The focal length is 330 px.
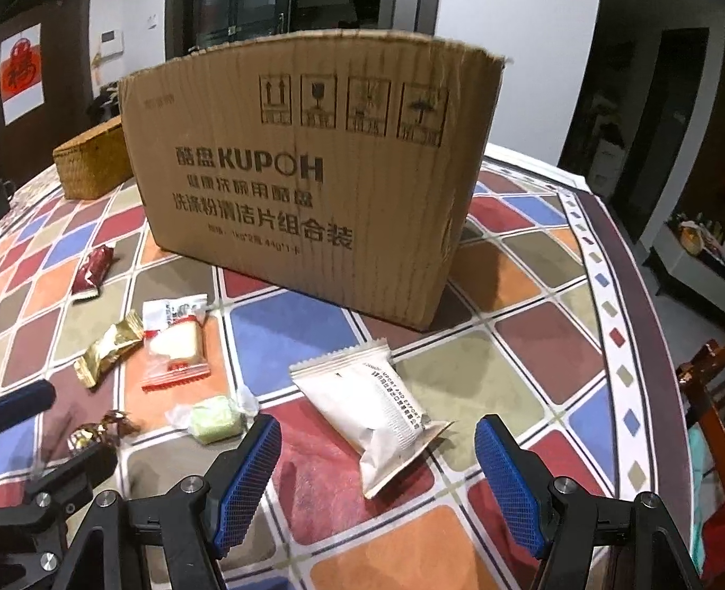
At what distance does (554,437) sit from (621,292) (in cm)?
18.8

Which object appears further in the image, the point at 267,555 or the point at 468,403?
the point at 468,403

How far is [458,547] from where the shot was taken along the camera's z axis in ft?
0.331

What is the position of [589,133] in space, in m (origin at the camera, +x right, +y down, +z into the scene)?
(2.297, -1.759, 2.498)

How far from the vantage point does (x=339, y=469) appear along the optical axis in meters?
0.128

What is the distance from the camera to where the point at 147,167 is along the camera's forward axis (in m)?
0.178

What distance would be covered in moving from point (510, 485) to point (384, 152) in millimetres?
125

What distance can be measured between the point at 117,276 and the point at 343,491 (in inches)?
9.48

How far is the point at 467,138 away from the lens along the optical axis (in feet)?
0.351

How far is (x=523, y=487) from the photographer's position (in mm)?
68

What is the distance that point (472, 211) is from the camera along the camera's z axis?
0.307m

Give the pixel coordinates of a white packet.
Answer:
(379, 404)

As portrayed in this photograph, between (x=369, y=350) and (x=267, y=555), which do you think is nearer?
(x=267, y=555)

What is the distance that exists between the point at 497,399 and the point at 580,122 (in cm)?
372.7

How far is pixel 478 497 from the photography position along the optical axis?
11.8 cm

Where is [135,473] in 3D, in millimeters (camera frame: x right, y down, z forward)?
(-113, 82, 113)

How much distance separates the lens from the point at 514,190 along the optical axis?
372 mm

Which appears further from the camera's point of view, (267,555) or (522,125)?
(522,125)
